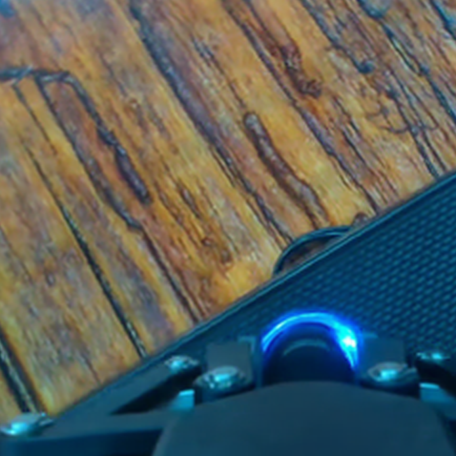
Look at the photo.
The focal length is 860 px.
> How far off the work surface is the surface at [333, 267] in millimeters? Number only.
61
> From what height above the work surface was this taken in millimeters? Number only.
333
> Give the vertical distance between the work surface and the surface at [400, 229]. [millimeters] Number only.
62
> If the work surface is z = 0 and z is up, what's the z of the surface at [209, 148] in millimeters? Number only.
0
